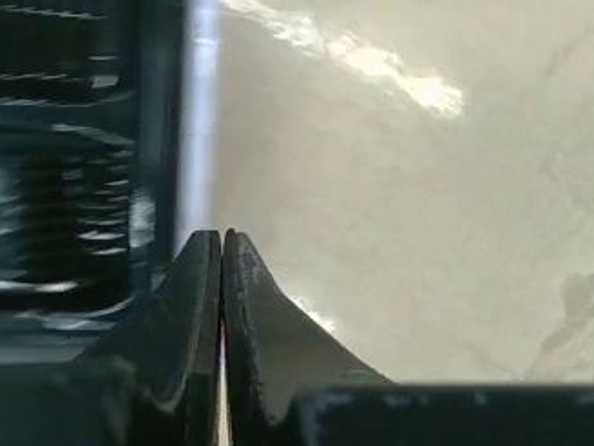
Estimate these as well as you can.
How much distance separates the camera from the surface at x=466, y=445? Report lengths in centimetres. approx. 3.3 centimetres
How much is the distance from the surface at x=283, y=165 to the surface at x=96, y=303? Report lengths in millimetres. approx. 85 millimetres
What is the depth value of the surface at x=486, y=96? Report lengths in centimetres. approx. 25.9 centimetres
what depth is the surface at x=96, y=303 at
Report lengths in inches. approx. 8.0 inches
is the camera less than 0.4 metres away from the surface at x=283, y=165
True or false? true
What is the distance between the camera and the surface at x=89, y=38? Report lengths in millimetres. approx. 179 millimetres
